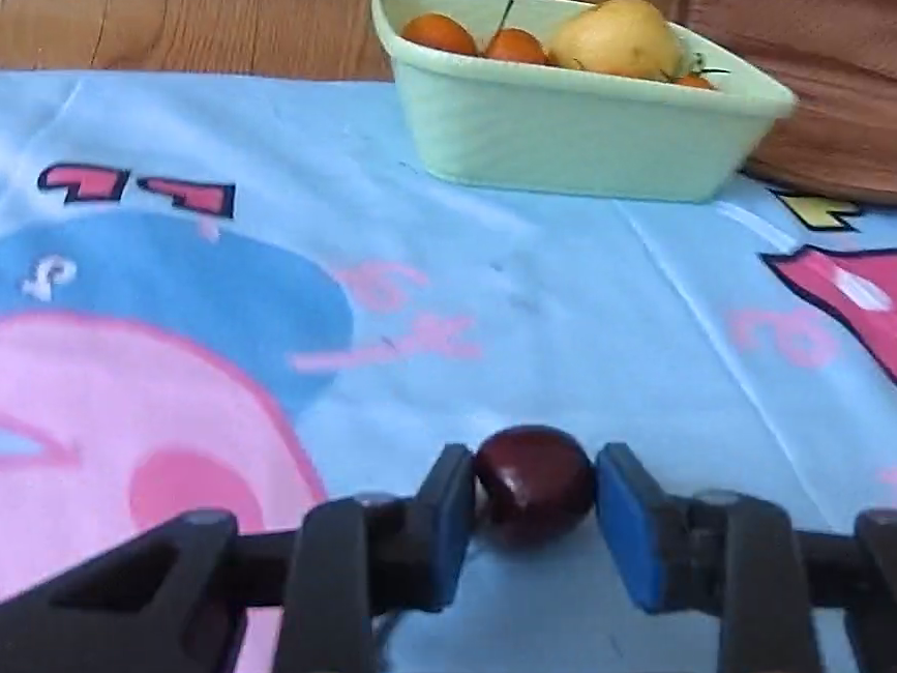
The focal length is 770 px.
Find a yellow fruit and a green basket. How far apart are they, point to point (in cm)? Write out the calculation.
Yellow fruit: pixel (622, 37), depth: about 36.4 cm
Green basket: pixel (513, 125), depth: about 27.7 cm
Offset across the image: about 8.0 cm
Depth offset = 36.4 - 27.7 = 8.7 cm
Total distance = sqrt(offset across the image^2 + depth offset^2) = sqrt(8.0^2 + 8.7^2) = 11.8 cm
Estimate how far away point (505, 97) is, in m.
0.267
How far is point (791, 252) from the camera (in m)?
0.301
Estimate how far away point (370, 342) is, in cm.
20.8
